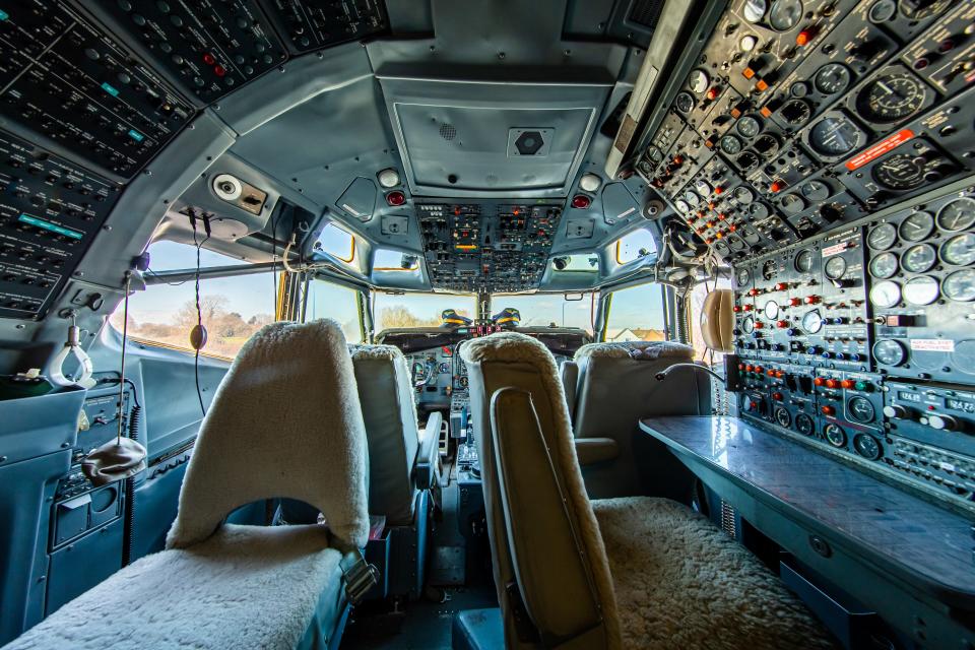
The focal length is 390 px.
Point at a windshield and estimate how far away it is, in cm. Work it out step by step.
Pixel: (549, 309)
Edge pixels: (491, 304), (595, 312)
Apparent size = sqrt((595 - 491)^2 + (312 - 304)^2) = 104 px
True size: about 59.4 cm
Distance = focal length * true size / apparent size = 390 * 59.4 / 104 = 222.8 cm
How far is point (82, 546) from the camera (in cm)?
65.4
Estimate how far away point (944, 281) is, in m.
0.545
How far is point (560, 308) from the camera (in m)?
2.235
